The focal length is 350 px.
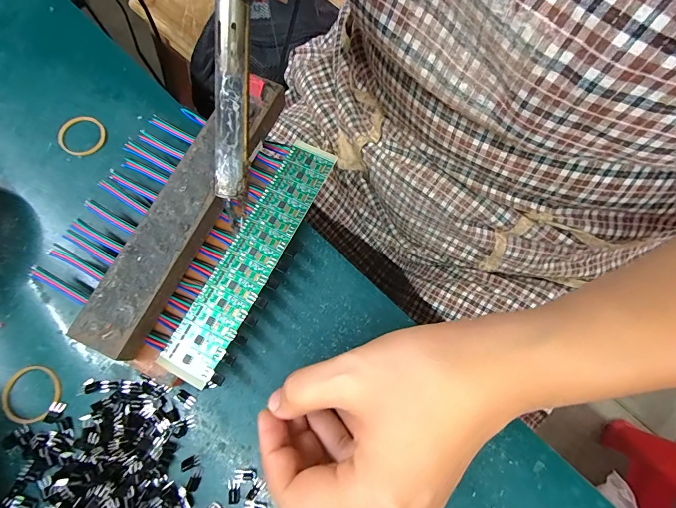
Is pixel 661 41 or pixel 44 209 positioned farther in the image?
pixel 44 209

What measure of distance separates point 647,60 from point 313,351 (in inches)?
8.01

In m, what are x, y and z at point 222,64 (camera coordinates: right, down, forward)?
(-0.051, -0.083, 0.155)

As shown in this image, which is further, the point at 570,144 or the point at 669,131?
the point at 570,144

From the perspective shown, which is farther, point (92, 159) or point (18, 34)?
point (18, 34)

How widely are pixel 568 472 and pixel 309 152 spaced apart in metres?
0.251

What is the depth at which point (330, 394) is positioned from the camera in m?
0.158

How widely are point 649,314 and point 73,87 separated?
388 millimetres

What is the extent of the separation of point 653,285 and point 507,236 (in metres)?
0.112

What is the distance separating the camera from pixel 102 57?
276 millimetres

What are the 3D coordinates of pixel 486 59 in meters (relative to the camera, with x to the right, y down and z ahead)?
(0.070, -0.092, 0.168)

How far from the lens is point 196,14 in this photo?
0.561 metres

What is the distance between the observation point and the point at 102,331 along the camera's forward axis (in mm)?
186

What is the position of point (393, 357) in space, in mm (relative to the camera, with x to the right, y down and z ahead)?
(24, 45, 154)

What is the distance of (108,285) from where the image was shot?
193 millimetres

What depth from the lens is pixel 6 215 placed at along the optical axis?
0.242 metres

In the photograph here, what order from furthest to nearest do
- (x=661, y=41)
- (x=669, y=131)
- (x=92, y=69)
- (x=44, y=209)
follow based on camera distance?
(x=92, y=69)
(x=44, y=209)
(x=669, y=131)
(x=661, y=41)

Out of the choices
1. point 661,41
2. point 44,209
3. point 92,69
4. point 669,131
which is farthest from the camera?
point 92,69

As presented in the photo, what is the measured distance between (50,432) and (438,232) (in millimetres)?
303

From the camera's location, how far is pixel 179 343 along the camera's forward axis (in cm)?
20.4

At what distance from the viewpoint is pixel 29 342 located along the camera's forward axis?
0.714ft

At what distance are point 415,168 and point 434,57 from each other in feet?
0.320

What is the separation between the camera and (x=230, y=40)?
152 mm
